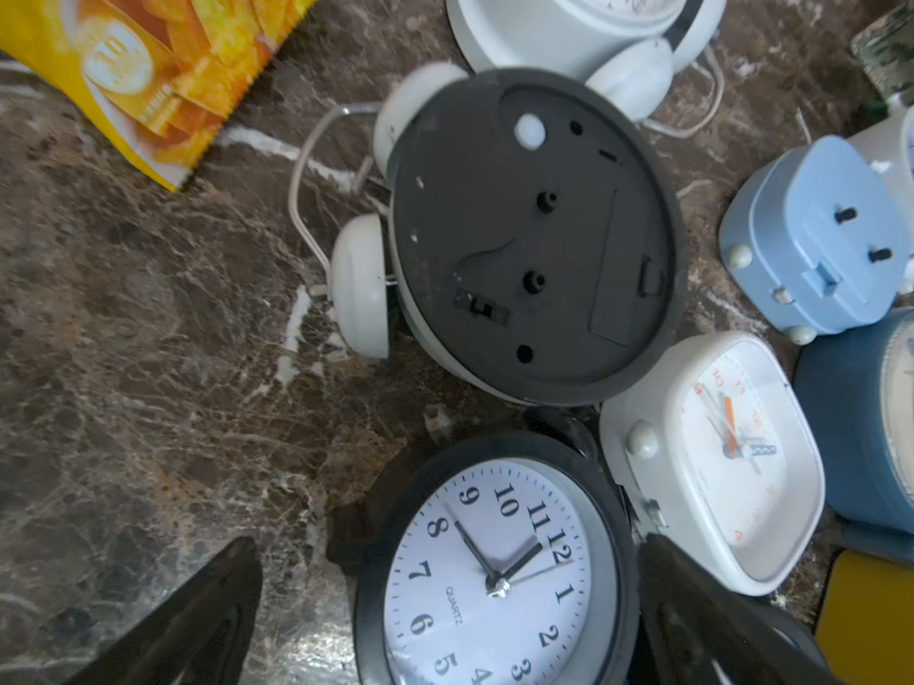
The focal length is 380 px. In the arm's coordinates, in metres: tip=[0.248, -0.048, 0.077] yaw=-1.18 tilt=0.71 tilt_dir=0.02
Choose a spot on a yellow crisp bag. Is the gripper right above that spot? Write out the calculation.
Yellow crisp bag: pixel (157, 65)
Going straight down, the gripper lands at: (416, 523)
Gap right in the image ≈ -0.093 m
Gap up in the image ≈ 0.147 m
Image right, in the arm's axes = (cos(yaw), sin(yaw)) = (cos(-1.18), sin(-1.18)) = (0.381, -0.925)
Image up, in the arm's axes = (-sin(yaw), cos(yaw)) = (0.925, 0.381)
Move = gap right × image right + gap up × image up = -0.093 × (0.381, -0.925) + 0.147 × (0.925, 0.381) = (0.101, 0.142) m
Goal = tip + move = (0.248, -0.048) + (0.101, 0.142) = (0.349, 0.094) m
Length of the move = √(0.101² + 0.142²) = 0.174 m
Lined up (within 0.02 m)? 0.174 ≥ 0.02, so no
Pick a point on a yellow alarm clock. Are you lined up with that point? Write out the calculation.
Yellow alarm clock: pixel (888, 607)
Going straight down, the gripper lands at: (416, 523)
Gap right in the image ≈ 0.246 m
Gap up in the image ≈ -0.056 m
Image right, in the arm's axes = (cos(yaw), sin(yaw)) = (cos(-1.18), sin(-1.18)) = (0.381, -0.925)
Image up, in the arm's axes = (-sin(yaw), cos(yaw)) = (0.925, 0.381)
Move = gap right × image right + gap up × image up = 0.246 × (0.381, -0.925) + (-0.056) × (0.925, 0.381) = (0.042, -0.249) m
Goal = tip + move = (0.248, -0.048) + (0.042, -0.249) = (0.290, -0.297) m
Length of the move = √(0.042² + (-0.249)²) = 0.253 m
Lined up (within 0.02 m)? 0.253 ≥ 0.02, so no
